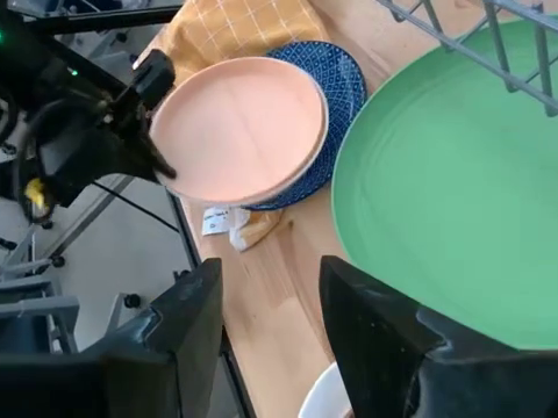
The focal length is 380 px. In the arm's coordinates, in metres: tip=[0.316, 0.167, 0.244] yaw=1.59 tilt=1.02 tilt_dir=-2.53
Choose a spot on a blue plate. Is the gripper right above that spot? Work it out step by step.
Blue plate: at (319, 57)
Where the gripper would land: (479, 335)
Offset right in the picture ≈ -0.082 m
Offset up in the picture ≈ 0.304 m
Picture right, in the arm's axes = (cos(yaw), sin(yaw)) = (cos(1.59), sin(1.59)) = (-0.019, 1.000)
Picture up, in the arm's axes = (-sin(yaw), cos(yaw)) = (-1.000, -0.019)
Move = offset right × picture right + offset up × picture up = -0.082 × (-0.019, 1.000) + 0.304 × (-1.000, -0.019) = (-0.302, -0.088) m
Goal = tip + move = (0.316, 0.167) + (-0.302, -0.088) = (0.014, 0.079) m
Length of the move = √((-0.302)² + (-0.088)²) = 0.315 m
Lined up (within 0.02 m)? 0.315 ≥ 0.02, so no
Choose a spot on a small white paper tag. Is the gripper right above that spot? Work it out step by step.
Small white paper tag: at (215, 225)
Where the gripper would land: (479, 335)
Offset right in the picture ≈ -0.264 m
Offset up in the picture ≈ 0.153 m
Picture right, in the arm's axes = (cos(yaw), sin(yaw)) = (cos(1.59), sin(1.59)) = (-0.019, 1.000)
Picture up, in the arm's axes = (-sin(yaw), cos(yaw)) = (-1.000, -0.019)
Move = offset right × picture right + offset up × picture up = -0.264 × (-0.019, 1.000) + 0.153 × (-1.000, -0.019) = (-0.148, -0.267) m
Goal = tip + move = (0.316, 0.167) + (-0.148, -0.267) = (0.168, -0.100) m
Length of the move = √((-0.148)² + (-0.267)²) = 0.305 m
Lined up (within 0.02 m)? 0.305 ≥ 0.02, so no
